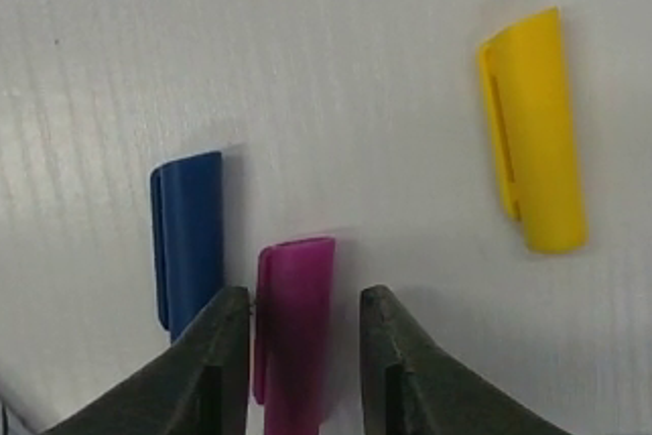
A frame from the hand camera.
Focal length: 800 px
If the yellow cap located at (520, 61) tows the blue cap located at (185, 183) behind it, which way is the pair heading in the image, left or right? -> Right
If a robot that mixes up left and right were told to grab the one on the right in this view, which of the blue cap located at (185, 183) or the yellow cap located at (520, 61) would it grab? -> The blue cap
